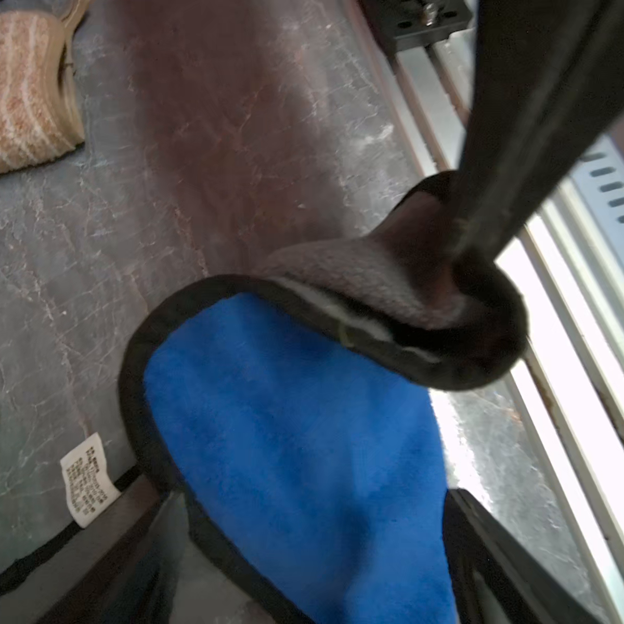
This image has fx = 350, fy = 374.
Q: Based on this wrist cam shot, is the white label left of where the TCP is now? Return JSON.
A: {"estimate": true}
Q: What distance separates the white label from the camera (centimetres)? Return JSON.
A: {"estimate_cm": 16.9}
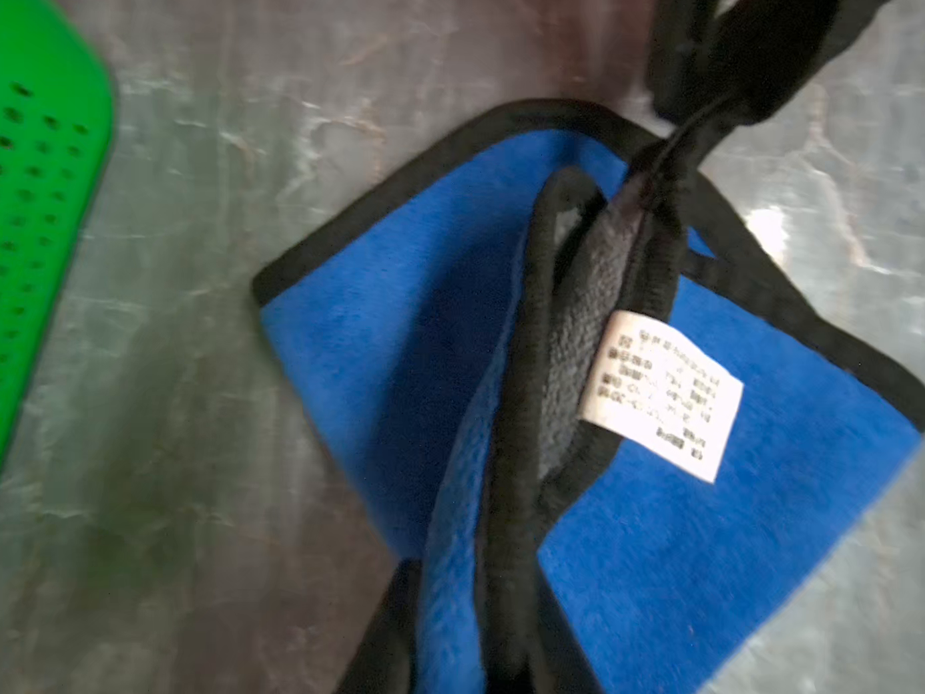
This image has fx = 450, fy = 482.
Q: Based on this wrist cam shot, is the white tag left of where the TCP is now? Return JSON.
A: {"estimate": false}
Q: What distance separates the white tag from the camera (centimetres)? Return JSON.
A: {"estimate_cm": 10.7}
